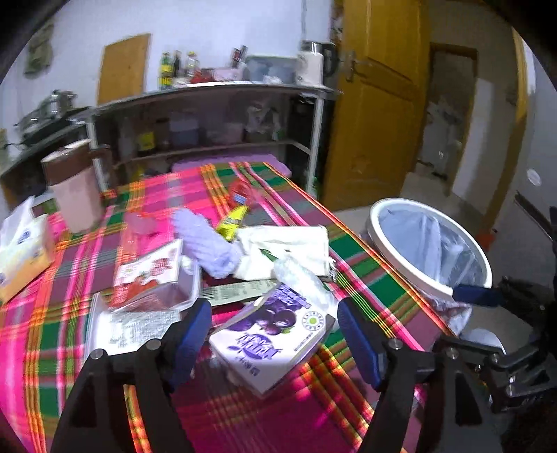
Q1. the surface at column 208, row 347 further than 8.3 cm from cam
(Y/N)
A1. Y

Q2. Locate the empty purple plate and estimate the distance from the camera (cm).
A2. Empty purple plate not found

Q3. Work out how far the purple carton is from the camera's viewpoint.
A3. 12 cm

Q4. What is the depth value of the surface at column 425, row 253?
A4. 37 cm

